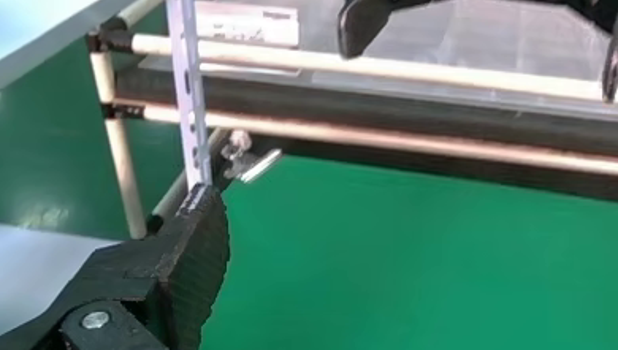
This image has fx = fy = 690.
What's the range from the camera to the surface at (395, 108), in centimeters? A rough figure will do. Close to 100 centimeters.
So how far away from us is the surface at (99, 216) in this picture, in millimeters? It's about 2039 millimeters away.
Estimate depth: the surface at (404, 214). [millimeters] 744 millimeters from the camera.
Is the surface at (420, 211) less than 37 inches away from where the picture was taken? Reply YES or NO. YES.
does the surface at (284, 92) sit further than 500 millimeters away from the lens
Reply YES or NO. YES.
